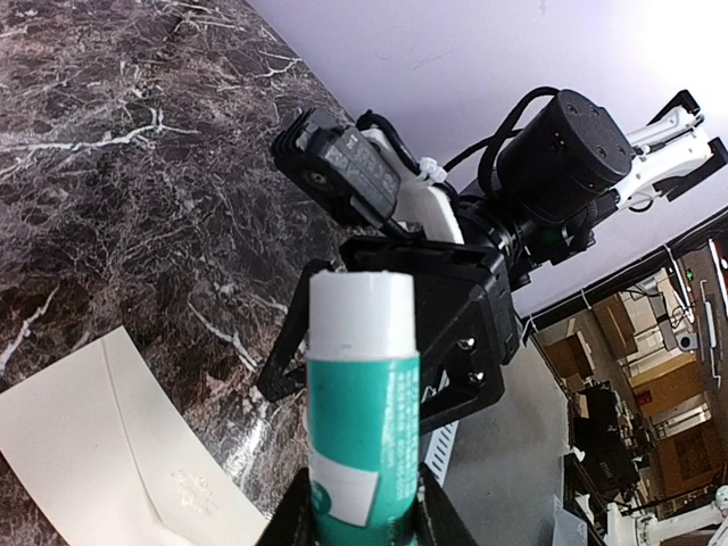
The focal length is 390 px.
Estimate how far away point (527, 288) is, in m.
0.754
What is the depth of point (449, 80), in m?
0.627
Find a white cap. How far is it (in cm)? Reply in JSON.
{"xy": [362, 312], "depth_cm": 7.0}
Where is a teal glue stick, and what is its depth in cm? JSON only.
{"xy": [362, 357], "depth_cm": 6.9}
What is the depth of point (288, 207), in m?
0.404
